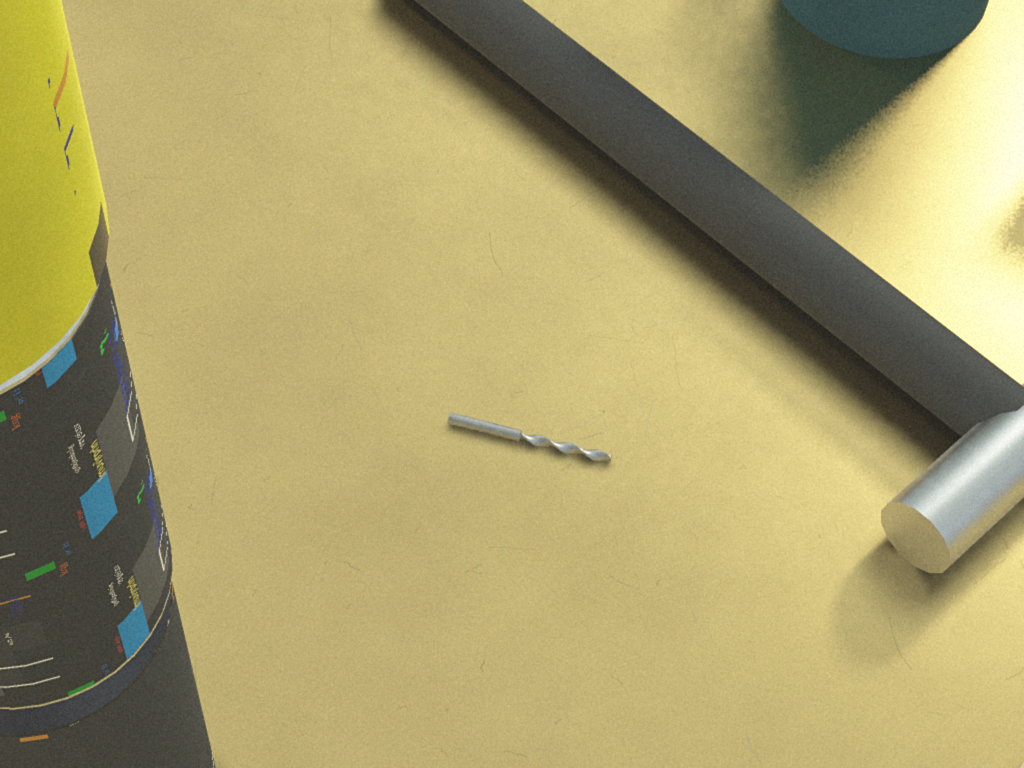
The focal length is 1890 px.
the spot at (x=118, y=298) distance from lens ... 25.1 in.
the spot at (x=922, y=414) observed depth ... 24.4 in.
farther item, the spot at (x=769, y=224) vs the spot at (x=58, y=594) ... The spot at (x=769, y=224).
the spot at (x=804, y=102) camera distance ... 27.5 in.
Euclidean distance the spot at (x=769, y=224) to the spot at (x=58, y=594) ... 12.7 in.
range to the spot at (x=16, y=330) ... 12.1 in.
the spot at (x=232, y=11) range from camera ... 28.2 in.
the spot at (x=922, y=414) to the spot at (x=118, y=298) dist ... 10.7 in.
